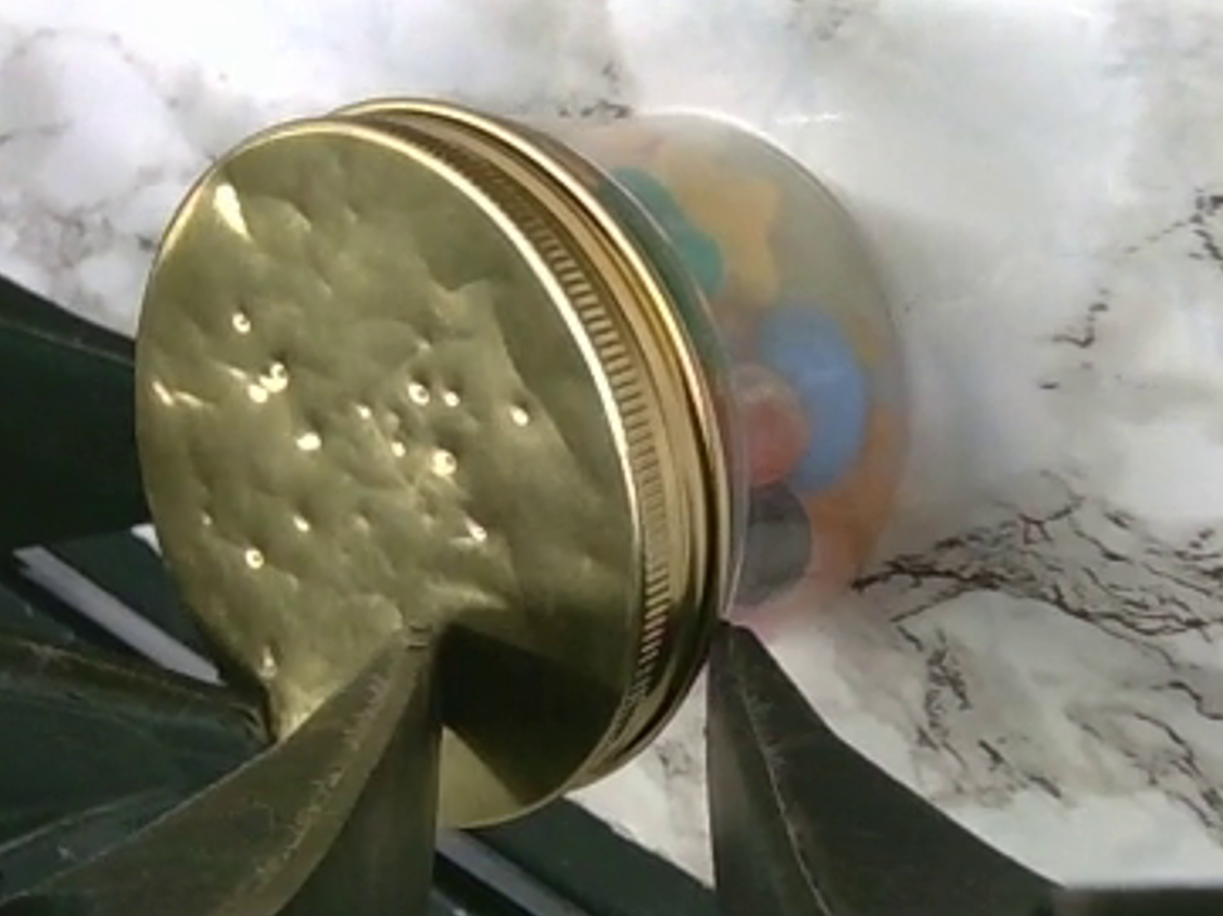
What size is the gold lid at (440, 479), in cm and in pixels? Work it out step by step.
Physical size ≈ 7.7 cm
Opposite edges: (268, 134), (589, 778)
Size in the image = √((589 − 268)² + (778 − 134)²) = 720 px
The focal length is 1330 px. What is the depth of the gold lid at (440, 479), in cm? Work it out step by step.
Distance = focal length × physical size ÷ size in the image = 1330 × 7.7 ÷ 720 = 14.2 cm
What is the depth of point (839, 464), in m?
0.168
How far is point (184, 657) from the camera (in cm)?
30.2
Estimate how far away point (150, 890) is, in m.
0.078
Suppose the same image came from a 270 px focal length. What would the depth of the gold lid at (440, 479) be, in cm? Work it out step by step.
Distance = focal length × physical size ÷ size in the image = 270 × 7.7 ÷ 720 = 2.9 cm
